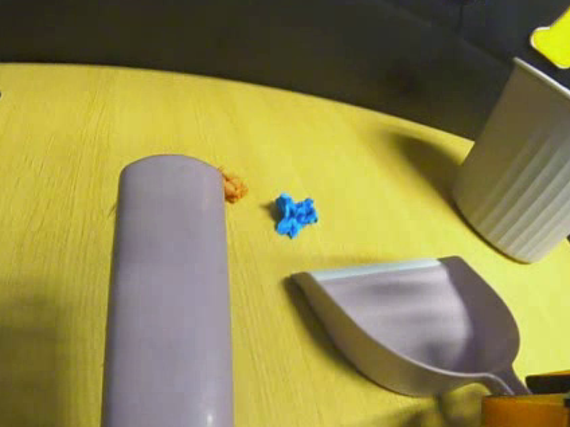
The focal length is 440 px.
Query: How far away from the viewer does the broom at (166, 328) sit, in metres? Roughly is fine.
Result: 0.11m
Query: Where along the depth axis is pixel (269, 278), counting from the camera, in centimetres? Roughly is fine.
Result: 37cm
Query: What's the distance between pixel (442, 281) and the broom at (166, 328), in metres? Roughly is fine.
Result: 0.38m
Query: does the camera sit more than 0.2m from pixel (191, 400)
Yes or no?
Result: No
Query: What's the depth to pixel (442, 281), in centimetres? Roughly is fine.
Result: 43cm
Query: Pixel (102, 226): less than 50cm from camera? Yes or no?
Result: Yes
